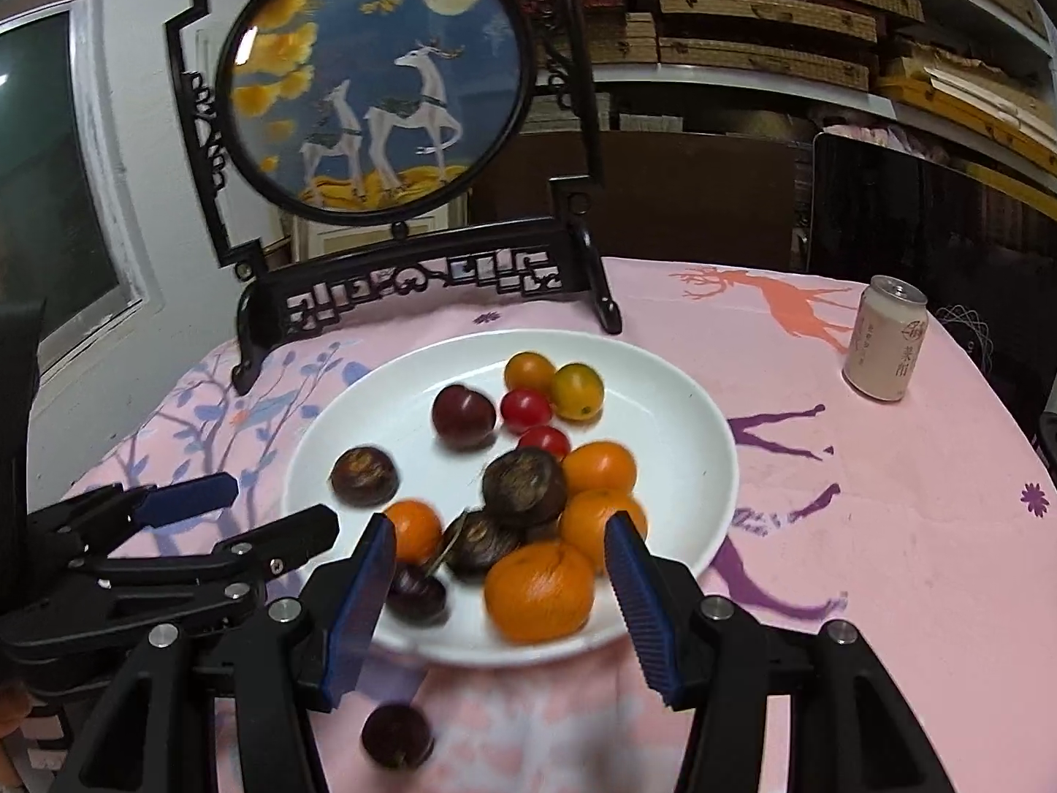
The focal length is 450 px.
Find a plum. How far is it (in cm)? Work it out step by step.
Pixel: (464, 415)
Endpoints: (464, 385), (464, 452)
Size in pixels = 452 − 385 = 67 px
True size ≈ 4.2 cm
Distance = focal length × true size / size in pixels = 450 × 4.2 / 67 = 28.2 cm
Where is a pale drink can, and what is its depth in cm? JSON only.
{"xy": [884, 348], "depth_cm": 24.9}
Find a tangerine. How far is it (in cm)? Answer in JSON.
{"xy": [540, 593], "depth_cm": 16.0}
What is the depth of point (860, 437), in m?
0.245
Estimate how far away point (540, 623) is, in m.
0.157
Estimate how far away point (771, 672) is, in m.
0.061
